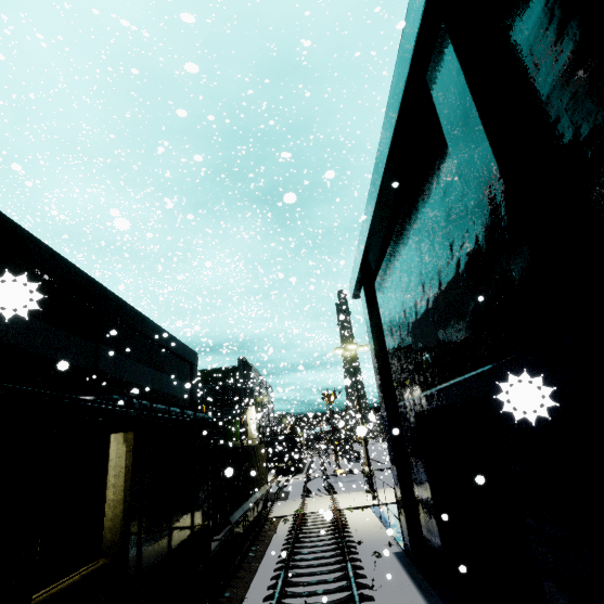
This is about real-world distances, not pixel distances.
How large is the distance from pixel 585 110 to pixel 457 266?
3526mm

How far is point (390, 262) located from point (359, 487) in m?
24.6

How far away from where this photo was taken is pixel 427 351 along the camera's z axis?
9.11 meters

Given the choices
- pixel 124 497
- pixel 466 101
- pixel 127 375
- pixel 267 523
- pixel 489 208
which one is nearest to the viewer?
pixel 489 208

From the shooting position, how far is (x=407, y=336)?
35.5ft

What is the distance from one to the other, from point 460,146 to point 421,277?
13.5 ft

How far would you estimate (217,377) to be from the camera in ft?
160

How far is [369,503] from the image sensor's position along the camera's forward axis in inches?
816

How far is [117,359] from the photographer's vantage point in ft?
50.3

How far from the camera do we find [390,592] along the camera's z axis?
926cm

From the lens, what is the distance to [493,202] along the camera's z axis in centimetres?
460

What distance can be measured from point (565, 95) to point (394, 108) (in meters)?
3.82

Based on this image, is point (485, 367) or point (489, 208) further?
point (485, 367)

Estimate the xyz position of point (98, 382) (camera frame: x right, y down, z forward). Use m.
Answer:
(-7.83, 3.10, 13.36)

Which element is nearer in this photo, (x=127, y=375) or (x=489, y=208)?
(x=489, y=208)

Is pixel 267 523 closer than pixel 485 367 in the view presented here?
No

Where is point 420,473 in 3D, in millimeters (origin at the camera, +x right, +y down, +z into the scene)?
(3806, 5515, 10938)

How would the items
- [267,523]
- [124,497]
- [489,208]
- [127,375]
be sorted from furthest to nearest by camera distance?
[267,523], [127,375], [124,497], [489,208]

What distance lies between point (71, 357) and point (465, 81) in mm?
13792

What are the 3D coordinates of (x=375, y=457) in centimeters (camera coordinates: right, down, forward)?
(1266, 2660, 5847)

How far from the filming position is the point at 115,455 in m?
10.1

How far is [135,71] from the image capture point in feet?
19.8

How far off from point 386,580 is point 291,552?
4228mm
